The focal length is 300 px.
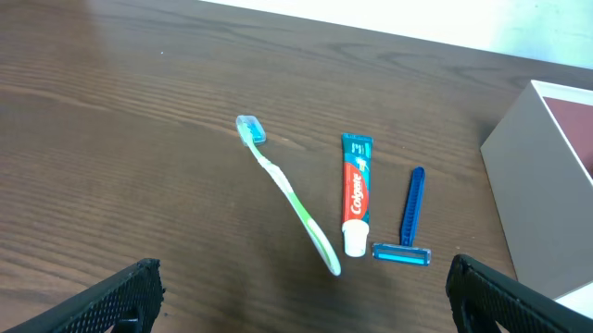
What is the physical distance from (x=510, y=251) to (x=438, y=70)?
313mm

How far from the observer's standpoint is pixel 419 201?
0.279 meters

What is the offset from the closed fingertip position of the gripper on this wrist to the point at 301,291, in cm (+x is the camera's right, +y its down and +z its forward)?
(0.3, 5.8, 12.5)

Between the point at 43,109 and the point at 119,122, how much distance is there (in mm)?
88

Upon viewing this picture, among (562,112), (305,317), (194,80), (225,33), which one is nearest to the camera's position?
(305,317)

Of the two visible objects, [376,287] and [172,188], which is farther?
[172,188]

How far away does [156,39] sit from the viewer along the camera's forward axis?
45.4 cm

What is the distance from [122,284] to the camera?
76 mm

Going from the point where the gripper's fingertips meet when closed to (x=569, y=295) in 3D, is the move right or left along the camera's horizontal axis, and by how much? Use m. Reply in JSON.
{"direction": "right", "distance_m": 0.178}

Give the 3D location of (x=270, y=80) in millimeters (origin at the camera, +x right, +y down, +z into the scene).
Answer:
(-39, -116, 405)

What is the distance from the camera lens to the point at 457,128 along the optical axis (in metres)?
0.375

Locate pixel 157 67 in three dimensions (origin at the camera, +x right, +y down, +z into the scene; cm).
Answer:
(-18.9, -13.3, 40.1)

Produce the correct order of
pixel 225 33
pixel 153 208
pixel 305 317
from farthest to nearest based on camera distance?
pixel 225 33, pixel 153 208, pixel 305 317

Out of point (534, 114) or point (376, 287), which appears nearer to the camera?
point (376, 287)

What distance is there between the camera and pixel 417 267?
0.794ft

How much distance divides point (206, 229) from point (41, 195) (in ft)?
0.477

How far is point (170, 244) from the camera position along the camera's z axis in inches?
9.23

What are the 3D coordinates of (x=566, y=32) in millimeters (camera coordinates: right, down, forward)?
(458, -230, 510)

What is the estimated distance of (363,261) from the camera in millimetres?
242

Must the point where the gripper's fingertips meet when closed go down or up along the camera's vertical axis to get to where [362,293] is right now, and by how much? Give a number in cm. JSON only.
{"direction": "down", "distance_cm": 6.1}

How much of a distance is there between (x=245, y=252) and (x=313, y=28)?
0.440 metres

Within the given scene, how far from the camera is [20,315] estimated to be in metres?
0.192

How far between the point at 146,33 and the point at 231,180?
33.1 cm

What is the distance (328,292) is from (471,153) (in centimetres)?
24.2

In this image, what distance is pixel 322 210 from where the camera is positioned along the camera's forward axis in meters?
0.271

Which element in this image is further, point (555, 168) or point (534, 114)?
point (534, 114)

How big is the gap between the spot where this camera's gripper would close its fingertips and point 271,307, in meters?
0.134
